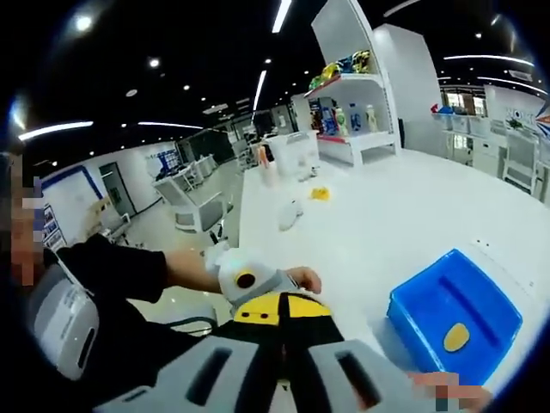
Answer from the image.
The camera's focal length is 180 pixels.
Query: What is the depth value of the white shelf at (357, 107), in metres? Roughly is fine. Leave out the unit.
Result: 1.08
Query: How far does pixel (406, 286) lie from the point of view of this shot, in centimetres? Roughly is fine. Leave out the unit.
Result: 21
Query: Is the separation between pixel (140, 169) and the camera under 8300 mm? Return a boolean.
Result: true
